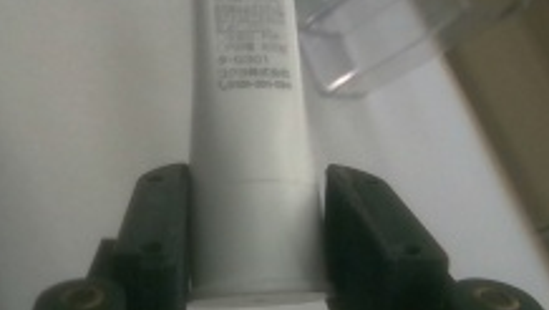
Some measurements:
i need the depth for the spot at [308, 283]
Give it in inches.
Approximately 3.1 in
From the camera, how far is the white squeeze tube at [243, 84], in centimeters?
Approximately 8.6 cm
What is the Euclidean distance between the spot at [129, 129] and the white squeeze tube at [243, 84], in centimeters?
Approximately 11.7 cm
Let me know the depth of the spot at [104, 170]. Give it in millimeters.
Approximately 176 mm
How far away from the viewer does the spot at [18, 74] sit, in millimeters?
Approximately 166 mm
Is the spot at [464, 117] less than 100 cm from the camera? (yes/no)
Yes
